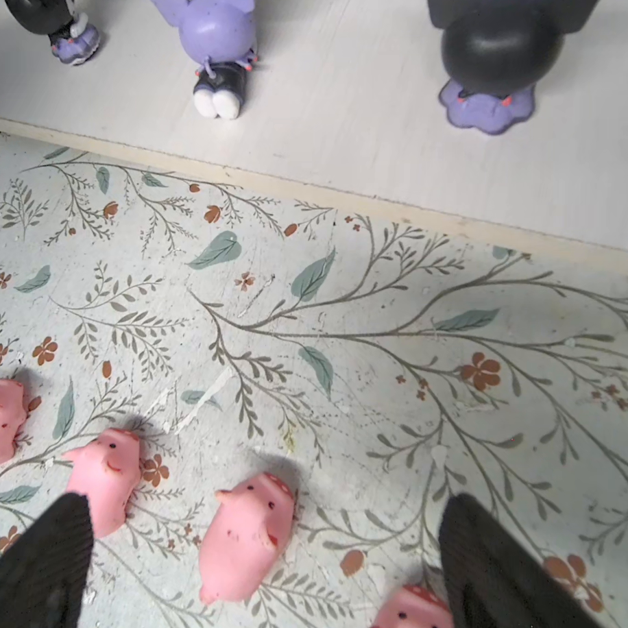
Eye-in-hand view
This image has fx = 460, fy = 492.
If the lavender toy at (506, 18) rolls and bumps the lavender-headed figurine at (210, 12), does the lavender-headed figurine get pushed left or right as the camera sees it?
left
An arrow drawn on the photo from the lavender-headed figurine to the lavender toy points which way horizontally, left or right?
right
